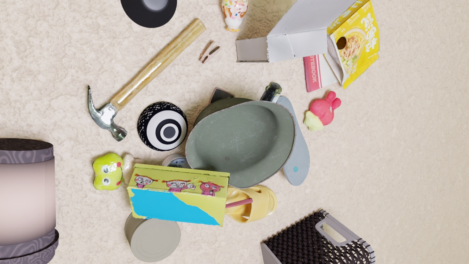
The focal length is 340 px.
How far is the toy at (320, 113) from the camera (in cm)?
101.0
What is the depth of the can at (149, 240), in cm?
84.7
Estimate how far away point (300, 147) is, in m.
0.960
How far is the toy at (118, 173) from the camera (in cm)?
78.3
